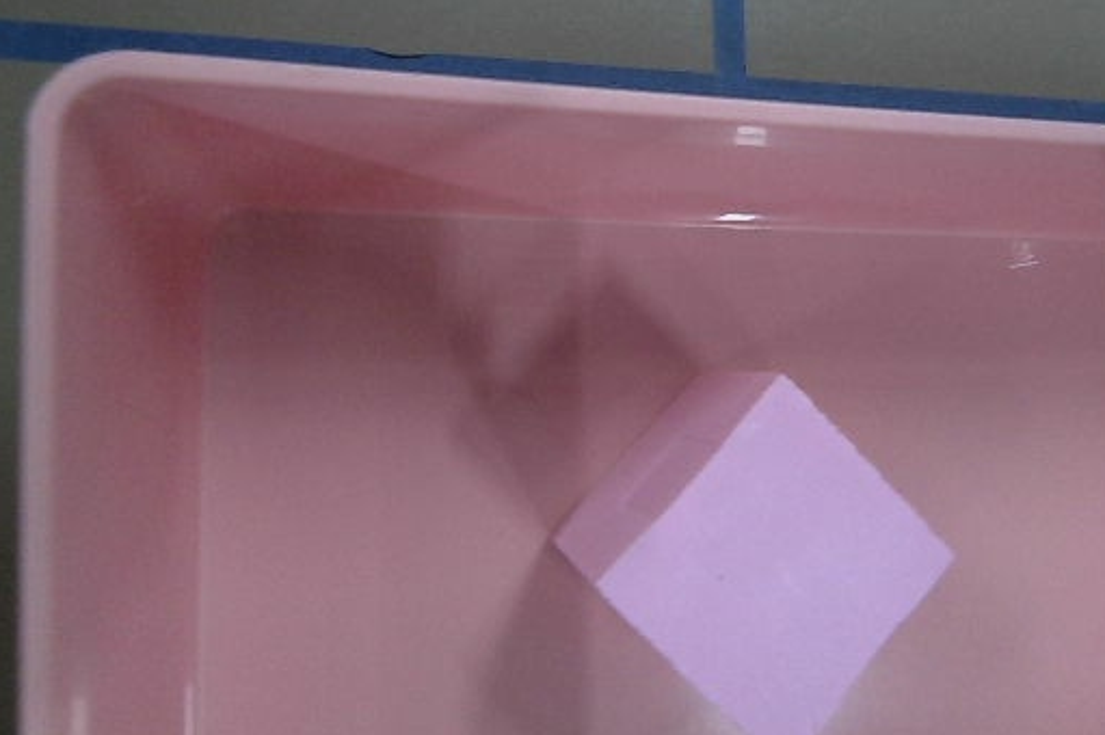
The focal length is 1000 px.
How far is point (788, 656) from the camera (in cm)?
22.7
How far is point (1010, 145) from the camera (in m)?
0.214
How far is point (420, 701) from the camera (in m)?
0.261
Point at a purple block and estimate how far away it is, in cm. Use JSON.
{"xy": [744, 537], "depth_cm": 22.7}
